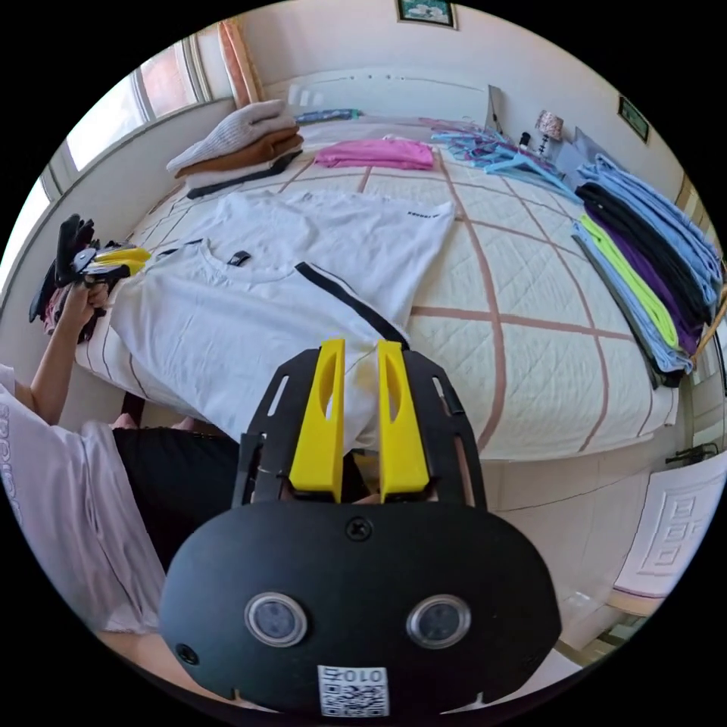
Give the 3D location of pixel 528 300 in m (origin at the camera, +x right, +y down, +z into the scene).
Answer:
(0.212, -0.091, 0.211)

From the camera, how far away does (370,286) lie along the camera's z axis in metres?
0.223

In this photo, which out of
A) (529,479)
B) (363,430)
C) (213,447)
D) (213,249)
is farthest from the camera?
(529,479)

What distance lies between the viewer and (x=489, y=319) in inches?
8.11

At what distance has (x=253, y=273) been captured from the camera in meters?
0.232

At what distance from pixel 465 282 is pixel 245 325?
26.1 cm

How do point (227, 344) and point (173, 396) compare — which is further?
point (173, 396)

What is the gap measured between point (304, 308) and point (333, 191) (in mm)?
310

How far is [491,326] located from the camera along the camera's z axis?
20.4cm

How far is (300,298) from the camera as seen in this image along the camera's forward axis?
214 millimetres

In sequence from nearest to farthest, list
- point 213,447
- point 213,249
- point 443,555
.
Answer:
point 443,555 → point 213,447 → point 213,249

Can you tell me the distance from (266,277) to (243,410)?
0.161m

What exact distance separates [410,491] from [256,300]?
24.4cm

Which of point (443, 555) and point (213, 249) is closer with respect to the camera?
point (443, 555)

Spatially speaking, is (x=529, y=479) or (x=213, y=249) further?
(x=529, y=479)

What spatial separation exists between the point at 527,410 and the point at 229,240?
19.70 inches

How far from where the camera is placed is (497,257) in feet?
0.778

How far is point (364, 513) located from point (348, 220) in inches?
13.75

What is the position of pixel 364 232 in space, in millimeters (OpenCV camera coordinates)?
(4, -197, 260)

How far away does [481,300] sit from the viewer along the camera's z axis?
0.214 meters

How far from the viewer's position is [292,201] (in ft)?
1.053

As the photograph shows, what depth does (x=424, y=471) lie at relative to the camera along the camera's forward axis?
0.205 ft

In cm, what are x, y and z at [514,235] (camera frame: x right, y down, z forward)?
(25.9, -23.0, 25.8)
